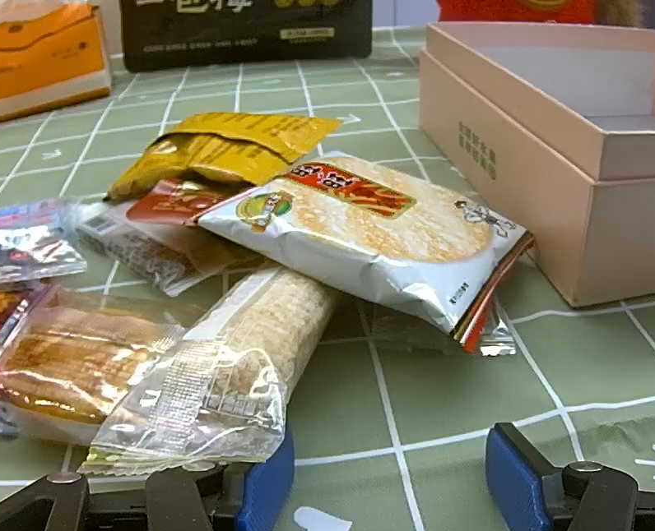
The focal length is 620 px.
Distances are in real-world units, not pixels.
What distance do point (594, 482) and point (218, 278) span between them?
16.9 centimetres

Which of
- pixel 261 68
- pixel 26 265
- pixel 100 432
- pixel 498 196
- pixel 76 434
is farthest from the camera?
pixel 261 68

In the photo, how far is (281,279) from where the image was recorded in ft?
0.62

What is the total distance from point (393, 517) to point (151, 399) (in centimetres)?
6.8

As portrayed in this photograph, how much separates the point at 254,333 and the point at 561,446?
9.1 cm

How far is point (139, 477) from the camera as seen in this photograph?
0.12 meters

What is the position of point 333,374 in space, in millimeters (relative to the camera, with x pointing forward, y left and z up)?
(194, -2, -34)

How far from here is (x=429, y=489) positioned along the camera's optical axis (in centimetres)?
15.4

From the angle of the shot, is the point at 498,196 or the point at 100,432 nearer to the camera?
the point at 100,432

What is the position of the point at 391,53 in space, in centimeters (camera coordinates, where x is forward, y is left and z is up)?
(52.6, -5.4, 18.9)

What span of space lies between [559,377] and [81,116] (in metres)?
0.39

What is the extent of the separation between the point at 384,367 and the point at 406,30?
1.598ft

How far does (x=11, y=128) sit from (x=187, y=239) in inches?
11.21

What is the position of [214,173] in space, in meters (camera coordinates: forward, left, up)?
(0.265, 0.050, 0.040)

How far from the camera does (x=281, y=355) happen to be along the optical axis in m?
0.16

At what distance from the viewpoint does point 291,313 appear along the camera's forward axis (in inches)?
6.92

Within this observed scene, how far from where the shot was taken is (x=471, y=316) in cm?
17.9

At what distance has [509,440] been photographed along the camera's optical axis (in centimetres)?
12.9

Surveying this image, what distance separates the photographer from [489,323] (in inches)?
8.28

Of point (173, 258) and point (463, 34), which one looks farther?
point (463, 34)

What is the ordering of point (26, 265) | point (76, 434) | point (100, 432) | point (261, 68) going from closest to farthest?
1. point (100, 432)
2. point (76, 434)
3. point (26, 265)
4. point (261, 68)

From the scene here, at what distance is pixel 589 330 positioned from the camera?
20.4 centimetres

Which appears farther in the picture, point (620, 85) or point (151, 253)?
point (620, 85)
